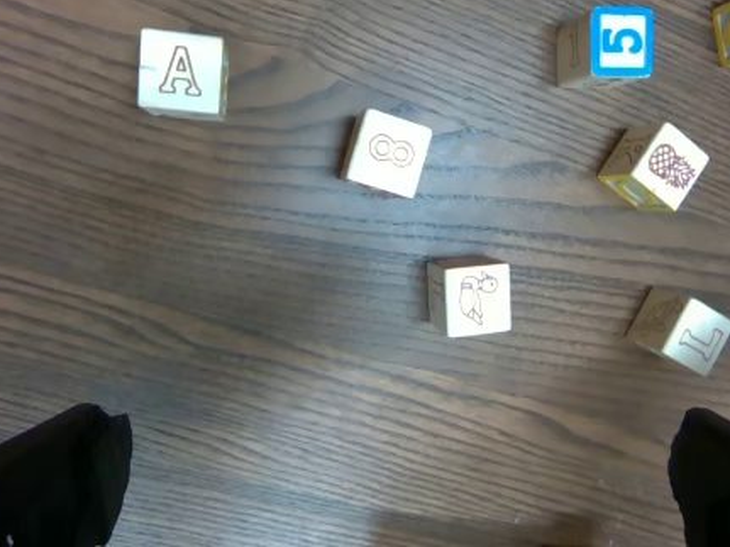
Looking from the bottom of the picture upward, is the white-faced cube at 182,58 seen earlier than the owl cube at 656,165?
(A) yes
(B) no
B

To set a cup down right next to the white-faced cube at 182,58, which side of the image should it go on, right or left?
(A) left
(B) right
A

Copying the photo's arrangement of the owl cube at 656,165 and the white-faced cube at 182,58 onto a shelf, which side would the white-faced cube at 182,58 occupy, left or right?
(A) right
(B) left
B

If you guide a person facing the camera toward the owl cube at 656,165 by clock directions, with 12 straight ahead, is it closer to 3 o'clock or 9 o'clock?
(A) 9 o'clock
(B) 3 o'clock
A

